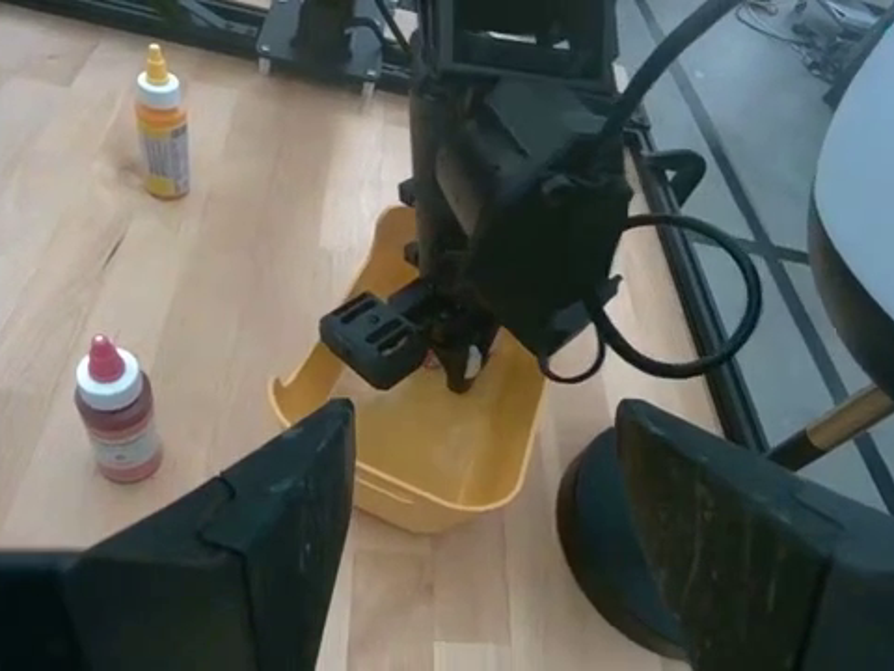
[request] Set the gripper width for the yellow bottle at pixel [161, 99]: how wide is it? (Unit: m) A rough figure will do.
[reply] about 0.03 metres
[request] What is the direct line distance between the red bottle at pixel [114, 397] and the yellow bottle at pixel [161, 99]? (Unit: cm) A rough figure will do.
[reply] about 24 centimetres
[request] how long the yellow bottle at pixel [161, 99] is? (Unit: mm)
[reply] about 115 millimetres
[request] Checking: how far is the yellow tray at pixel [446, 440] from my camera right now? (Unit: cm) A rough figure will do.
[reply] about 41 centimetres
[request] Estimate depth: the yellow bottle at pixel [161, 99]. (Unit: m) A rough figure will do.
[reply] about 0.42 metres
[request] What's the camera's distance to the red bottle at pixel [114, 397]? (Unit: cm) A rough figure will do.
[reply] about 28 centimetres
